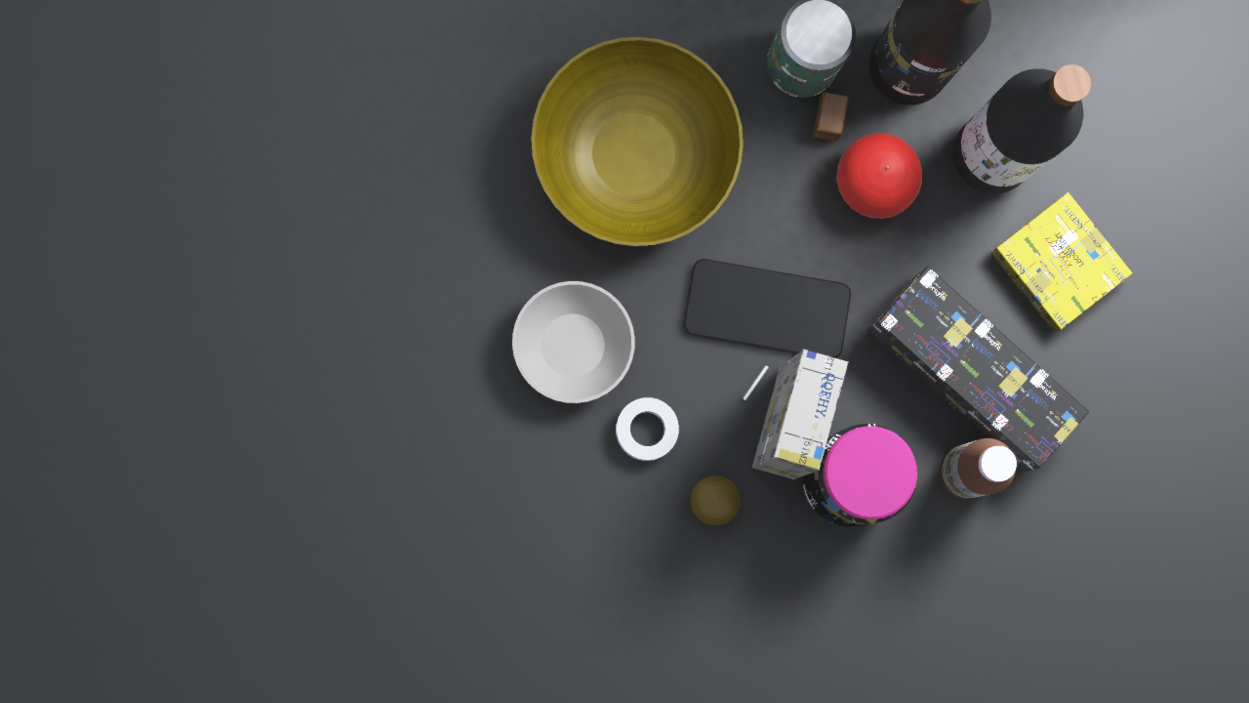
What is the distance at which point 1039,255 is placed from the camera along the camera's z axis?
2.078 m

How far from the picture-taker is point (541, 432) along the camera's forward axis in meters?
2.069

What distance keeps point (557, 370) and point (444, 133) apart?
0.796 ft

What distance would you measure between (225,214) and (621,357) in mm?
384

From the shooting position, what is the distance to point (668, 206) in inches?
82.07

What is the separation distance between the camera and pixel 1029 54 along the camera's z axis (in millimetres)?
2127

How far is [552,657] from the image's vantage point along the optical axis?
2049 mm

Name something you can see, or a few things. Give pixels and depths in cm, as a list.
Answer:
- bottle (1021, 128): 190.5 cm
- block (830, 116): 207.7 cm

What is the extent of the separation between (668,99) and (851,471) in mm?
396

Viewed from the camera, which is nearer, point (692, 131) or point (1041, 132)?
point (1041, 132)

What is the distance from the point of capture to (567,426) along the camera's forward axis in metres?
2.071

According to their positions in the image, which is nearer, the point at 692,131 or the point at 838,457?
the point at 838,457

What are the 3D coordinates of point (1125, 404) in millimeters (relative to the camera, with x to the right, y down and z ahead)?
(462, 49, 2098)

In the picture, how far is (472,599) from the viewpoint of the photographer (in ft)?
6.730

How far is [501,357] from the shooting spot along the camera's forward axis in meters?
2.075

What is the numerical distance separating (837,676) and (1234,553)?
38.4cm

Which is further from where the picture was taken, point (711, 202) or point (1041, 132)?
point (711, 202)

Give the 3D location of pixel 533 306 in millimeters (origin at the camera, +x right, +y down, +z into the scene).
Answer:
(-82, -41, 2053)
